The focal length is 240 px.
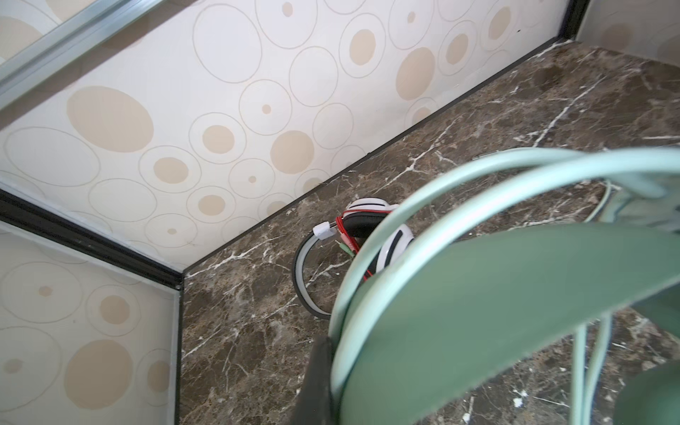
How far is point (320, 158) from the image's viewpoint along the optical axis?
60.1 centimetres

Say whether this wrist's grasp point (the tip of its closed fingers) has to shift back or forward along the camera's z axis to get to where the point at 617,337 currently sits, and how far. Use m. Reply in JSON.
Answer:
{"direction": "forward", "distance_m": 0.196}

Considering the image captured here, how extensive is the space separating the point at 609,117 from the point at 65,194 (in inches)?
39.62

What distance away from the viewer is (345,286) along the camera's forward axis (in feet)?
0.302

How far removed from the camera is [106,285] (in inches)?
19.37

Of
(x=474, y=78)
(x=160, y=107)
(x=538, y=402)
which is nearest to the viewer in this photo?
(x=538, y=402)

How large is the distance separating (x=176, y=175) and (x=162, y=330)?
343mm

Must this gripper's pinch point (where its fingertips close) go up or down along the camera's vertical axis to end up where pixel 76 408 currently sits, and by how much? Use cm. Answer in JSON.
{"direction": "down", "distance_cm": 22.8}

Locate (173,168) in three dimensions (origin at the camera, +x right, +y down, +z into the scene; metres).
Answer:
(-0.330, -0.083, 0.479)

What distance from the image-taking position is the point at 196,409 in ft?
1.377

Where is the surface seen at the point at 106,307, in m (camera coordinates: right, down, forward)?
(-0.457, 0.176, 0.470)

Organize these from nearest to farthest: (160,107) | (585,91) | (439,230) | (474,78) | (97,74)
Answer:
(439,230), (97,74), (160,107), (585,91), (474,78)

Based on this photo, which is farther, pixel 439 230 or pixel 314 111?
pixel 314 111

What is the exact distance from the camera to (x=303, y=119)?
1.713 feet

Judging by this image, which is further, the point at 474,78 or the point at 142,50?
the point at 474,78

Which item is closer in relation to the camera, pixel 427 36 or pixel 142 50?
pixel 142 50

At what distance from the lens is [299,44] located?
43.0cm

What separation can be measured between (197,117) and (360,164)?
0.360 metres

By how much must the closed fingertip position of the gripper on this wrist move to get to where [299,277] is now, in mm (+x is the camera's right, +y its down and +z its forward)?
(-71, 64, 358)

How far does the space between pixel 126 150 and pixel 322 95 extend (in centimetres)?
37.8

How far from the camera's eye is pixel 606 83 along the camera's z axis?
47.8 centimetres

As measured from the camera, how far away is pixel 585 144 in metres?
0.429

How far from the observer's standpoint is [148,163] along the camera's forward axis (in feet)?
1.490

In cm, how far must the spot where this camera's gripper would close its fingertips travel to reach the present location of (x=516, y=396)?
34.0

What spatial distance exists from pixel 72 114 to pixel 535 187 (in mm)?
570

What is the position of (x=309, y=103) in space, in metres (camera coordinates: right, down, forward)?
(-0.060, -0.216, 0.505)

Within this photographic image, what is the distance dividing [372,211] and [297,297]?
8.72 inches
